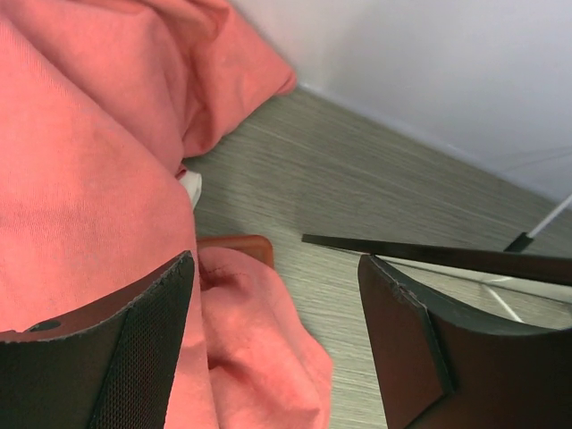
### Answer this for the image: the spot at pixel (296, 396) closer to the camera than the spot at pixel (108, 88)?
nope

### If you measured from the camera, would the spot at pixel (96, 244) or the spot at pixel (508, 206) be closer?
the spot at pixel (96, 244)

### Quick check: how far is the spot at pixel (48, 111) from the spot at pixel (96, 244)?
5.8cm

